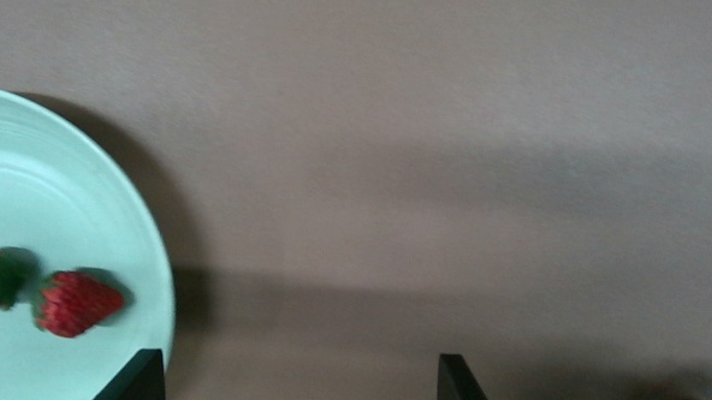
Prompt: In the camera image, is the strawberry at 71,300 up or down from the plate at 29,183?
A) down
B) up
Response: A

Prompt: Would you say the strawberry at 71,300 sits to the right of the claw?
A) No
B) Yes
Response: A

Prompt: Which way — right or left — should the gripper move to back off from the plate at 29,183?
A) right
B) left
Response: A

